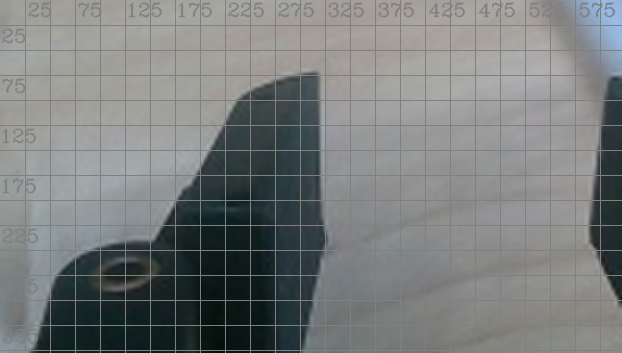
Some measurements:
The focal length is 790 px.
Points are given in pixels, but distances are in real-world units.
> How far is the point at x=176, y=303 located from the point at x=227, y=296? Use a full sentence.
The actual distance between the point at x=176, y=303 and the point at x=227, y=296 is close to 1.1 cm.
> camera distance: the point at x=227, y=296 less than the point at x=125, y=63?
Yes
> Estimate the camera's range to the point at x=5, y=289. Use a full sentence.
The camera is separated from the point at x=5, y=289 by 14.7 cm.
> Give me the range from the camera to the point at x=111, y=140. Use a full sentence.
From the viewpoint of this photo, the point at x=111, y=140 is 16.1 cm away.
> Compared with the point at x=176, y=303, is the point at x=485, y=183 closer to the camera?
No
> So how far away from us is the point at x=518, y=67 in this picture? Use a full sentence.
Looking through the camera, the point at x=518, y=67 is about 16.9 cm away.
